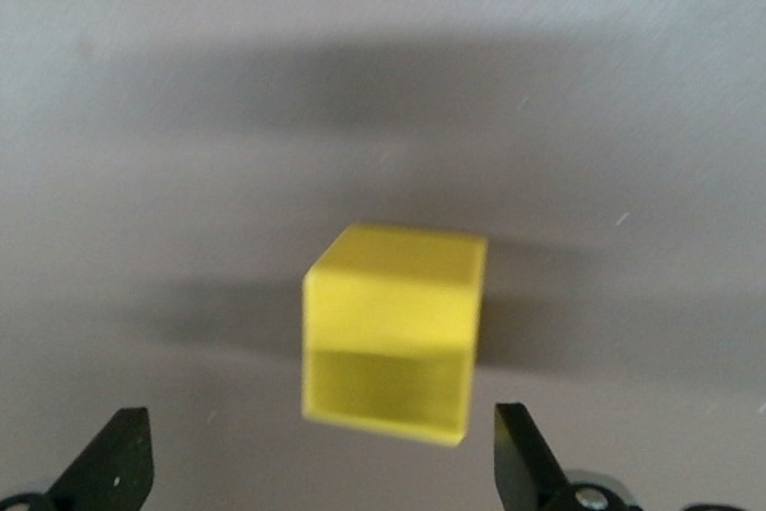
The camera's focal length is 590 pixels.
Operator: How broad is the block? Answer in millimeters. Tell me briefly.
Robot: About 52 millimeters, judging by the image.
